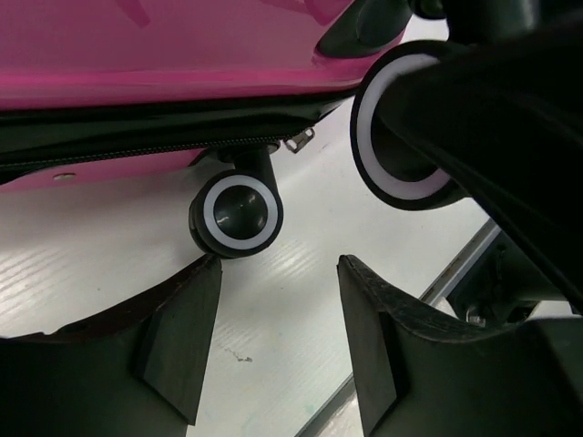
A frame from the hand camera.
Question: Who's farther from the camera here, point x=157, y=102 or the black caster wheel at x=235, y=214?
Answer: black caster wheel at x=235, y=214

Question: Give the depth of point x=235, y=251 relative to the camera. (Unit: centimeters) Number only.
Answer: 22.6

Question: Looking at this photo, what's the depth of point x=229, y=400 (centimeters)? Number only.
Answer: 24.8

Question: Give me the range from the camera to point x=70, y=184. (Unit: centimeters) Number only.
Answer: 22.2

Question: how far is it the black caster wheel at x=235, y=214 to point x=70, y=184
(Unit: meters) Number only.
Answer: 0.100

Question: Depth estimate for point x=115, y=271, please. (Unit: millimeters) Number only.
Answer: 229

